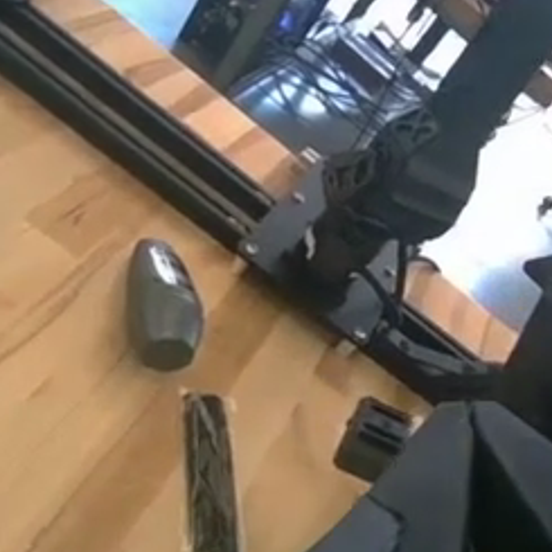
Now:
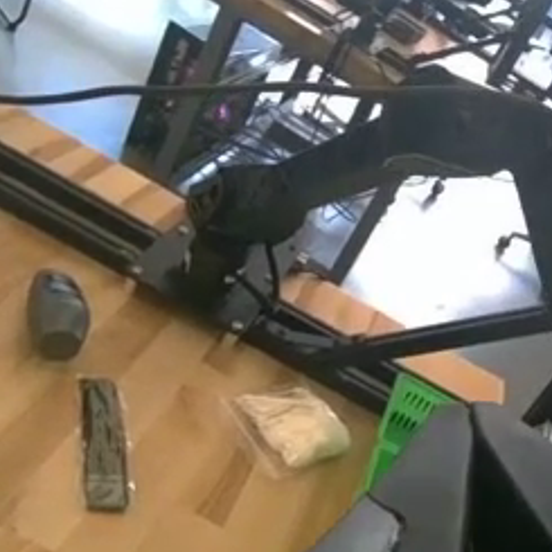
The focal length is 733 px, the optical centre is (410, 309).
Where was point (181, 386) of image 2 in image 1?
[294, 407]
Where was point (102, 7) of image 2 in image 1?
out of view
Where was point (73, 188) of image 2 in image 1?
[174, 126]
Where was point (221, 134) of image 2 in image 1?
[286, 46]
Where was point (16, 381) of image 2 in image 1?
[108, 394]
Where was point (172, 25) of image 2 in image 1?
out of view
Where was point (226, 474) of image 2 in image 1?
hidden
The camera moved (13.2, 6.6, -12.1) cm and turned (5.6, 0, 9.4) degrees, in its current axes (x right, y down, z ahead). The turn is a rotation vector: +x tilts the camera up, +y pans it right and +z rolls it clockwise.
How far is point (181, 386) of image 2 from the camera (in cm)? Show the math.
Same point in image 1: (294, 407)
Lens distortion: small
Without the rotation = (294, 407) rotated by (-5.6, 0, -9.4) degrees = (316, 499)
Parallax in x = 316 - 181 = 135 px
Pixels from centre = 316 - 410 = -94 px
Depth = (focal length · move right - pixels from centre · move ahead) / parallax = (733 · 13.2 - (-94) · (-12.1)) / 135 = (9675.6 - 1137.4) / 135 = 8538.2 / 135 = 63.2 cm
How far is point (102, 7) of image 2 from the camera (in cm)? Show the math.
Same point in image 1: out of view, so can't triangulate
Depth ≈ 364.1 cm
